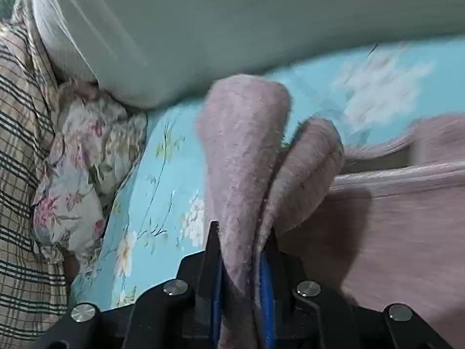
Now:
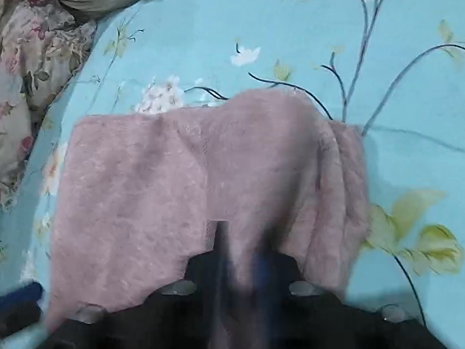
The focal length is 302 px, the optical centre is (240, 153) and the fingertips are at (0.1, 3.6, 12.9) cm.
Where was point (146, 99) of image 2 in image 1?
[192, 210]
